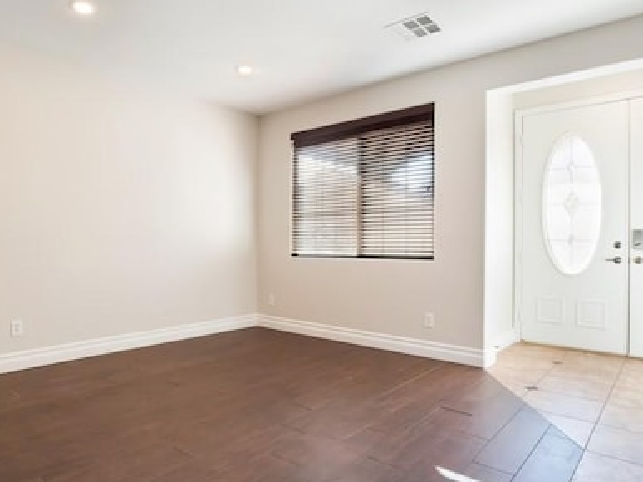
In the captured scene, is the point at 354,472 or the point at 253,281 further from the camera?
the point at 253,281

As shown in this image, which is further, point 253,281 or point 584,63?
point 253,281

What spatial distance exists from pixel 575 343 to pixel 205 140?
15.0 ft

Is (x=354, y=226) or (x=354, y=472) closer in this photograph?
(x=354, y=472)

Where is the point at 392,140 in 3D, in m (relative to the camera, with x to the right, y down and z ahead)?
(0.73, -1.07, 4.56)

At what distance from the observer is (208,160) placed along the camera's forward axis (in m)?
5.00

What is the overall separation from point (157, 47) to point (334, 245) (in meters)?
2.77

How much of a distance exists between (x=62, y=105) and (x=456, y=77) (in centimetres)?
363

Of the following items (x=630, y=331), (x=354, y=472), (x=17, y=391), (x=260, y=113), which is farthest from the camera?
(x=260, y=113)

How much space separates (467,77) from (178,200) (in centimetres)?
318

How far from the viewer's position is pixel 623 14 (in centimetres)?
317

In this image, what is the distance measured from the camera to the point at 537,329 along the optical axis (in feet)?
16.0

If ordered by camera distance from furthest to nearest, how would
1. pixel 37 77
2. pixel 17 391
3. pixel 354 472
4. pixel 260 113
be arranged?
pixel 260 113
pixel 37 77
pixel 17 391
pixel 354 472

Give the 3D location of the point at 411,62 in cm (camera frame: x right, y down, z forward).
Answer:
(80, -164, 396)

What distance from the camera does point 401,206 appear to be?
14.8 ft

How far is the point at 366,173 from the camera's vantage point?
4.79 metres

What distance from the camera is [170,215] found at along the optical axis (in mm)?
4598

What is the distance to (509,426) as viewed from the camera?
8.97 ft

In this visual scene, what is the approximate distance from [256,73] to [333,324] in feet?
9.25

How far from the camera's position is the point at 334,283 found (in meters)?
4.92

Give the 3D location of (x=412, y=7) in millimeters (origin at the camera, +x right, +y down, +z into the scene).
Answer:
(619, -1626, 2999)

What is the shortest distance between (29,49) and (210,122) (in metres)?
1.97

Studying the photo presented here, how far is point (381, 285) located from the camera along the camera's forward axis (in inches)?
179
